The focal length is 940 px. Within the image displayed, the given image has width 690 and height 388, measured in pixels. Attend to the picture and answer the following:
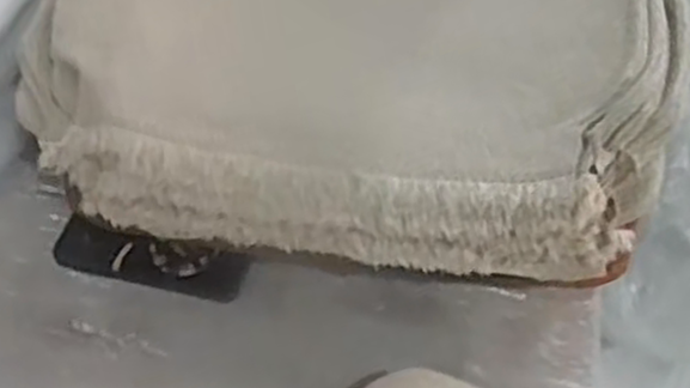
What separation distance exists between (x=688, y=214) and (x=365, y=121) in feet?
1.040

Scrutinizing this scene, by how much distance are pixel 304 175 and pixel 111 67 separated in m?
0.168

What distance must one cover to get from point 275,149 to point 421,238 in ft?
0.401

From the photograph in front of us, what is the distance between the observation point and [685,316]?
2.666 feet

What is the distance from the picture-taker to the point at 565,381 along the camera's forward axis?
72.2 cm

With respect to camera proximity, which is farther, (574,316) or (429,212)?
(574,316)

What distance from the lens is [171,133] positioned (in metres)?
0.679

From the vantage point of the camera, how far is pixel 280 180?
0.661 metres

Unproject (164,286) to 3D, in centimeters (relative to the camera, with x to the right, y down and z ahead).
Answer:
(-14.8, 7.6, 76.6)

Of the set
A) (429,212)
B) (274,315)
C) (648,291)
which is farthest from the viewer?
(648,291)

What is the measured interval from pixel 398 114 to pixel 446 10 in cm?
11.0

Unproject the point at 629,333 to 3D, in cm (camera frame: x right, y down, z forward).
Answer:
(24.6, 12.0, 82.2)

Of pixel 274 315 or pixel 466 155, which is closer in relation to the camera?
pixel 466 155

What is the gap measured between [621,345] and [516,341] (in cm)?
15.0

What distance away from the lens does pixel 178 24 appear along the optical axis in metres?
0.707

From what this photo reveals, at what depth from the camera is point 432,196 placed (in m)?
0.644

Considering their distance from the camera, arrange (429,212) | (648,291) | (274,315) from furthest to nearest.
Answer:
(648,291) → (274,315) → (429,212)

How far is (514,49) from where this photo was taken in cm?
70.8

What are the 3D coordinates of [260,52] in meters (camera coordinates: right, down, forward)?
(-0.064, -0.107, 0.702)

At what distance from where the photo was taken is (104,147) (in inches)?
26.34

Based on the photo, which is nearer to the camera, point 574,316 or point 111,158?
point 111,158

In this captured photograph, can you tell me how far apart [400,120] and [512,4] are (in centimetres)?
14.1

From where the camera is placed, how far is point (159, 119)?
681 mm
